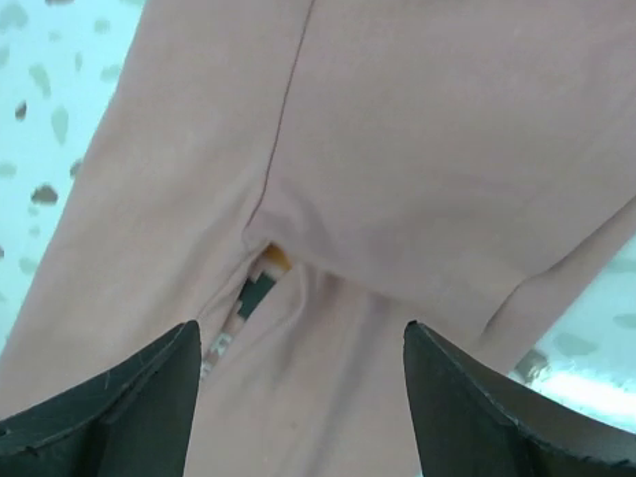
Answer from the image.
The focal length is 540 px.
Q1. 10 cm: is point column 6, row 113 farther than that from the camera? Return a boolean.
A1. true

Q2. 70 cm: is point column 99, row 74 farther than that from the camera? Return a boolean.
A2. false

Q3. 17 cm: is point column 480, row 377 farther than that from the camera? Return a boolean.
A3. false

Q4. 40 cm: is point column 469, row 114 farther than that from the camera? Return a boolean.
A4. false

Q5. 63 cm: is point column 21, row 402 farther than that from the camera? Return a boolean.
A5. false

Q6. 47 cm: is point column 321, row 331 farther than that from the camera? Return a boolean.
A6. false

